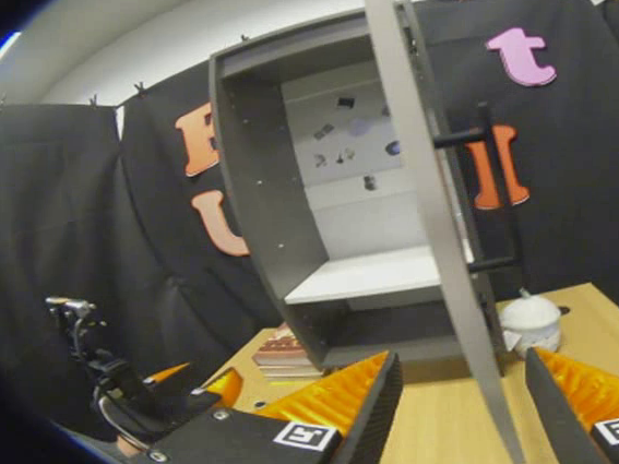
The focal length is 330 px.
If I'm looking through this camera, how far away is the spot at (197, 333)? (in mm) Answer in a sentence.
From the viewpoint of this photo, the spot at (197, 333) is 1389mm away.

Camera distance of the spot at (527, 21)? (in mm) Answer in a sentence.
From the viewpoint of this photo, the spot at (527, 21) is 659mm away.

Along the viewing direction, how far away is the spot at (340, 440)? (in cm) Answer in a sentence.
Measured from the camera, the spot at (340, 440) is 7.9cm away.

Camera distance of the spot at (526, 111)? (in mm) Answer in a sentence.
The estimated depth of the spot at (526, 111) from the camera is 751mm.

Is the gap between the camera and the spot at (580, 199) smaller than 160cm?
yes

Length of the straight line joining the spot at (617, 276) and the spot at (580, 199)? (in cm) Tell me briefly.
Straight-line distance, the spot at (617, 276) to the spot at (580, 199): 35.7cm.

